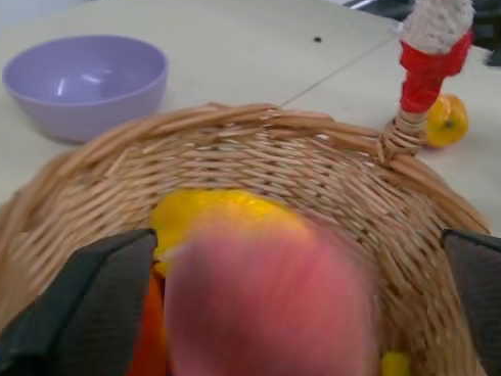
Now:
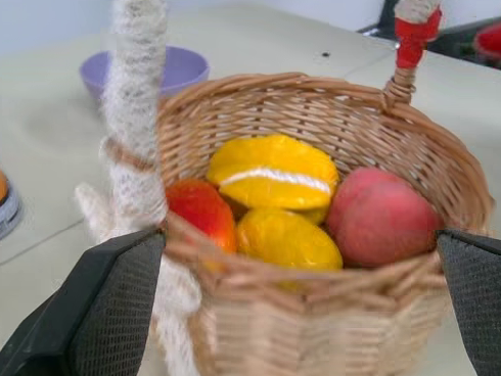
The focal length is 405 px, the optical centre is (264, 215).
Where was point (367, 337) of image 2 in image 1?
out of view
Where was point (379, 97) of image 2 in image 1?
[375, 144]
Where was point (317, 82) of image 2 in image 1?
[290, 117]
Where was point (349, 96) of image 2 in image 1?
[333, 137]
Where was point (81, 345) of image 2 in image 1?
on the gripper
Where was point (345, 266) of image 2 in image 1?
hidden
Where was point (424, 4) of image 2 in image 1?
[448, 26]
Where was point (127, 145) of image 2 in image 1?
moved
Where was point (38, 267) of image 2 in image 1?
out of view
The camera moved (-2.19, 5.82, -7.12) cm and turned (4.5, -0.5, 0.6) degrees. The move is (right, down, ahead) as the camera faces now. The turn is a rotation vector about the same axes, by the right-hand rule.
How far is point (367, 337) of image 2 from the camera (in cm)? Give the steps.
In image 1: out of view, so can't triangulate
Depth by eye: about 16.2 cm
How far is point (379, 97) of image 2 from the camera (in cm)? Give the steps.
In image 1: (375, 144)
Lens distortion: small
Without the rotation = (375, 144) rotated by (-4.5, 0.5, -0.6) degrees = (377, 175)
Shift in y = 175 - 97 = 78 px
Pixels from centre = 175 - 215 = -40 px
Depth = (focal length * move down - pixels from centre * move ahead) / shift = (405 * 5.82 - (-40) * (-7.12)) / 78 = (2357.1 - 284.8) / 78 = 2072.3 / 78 = 26.6 cm
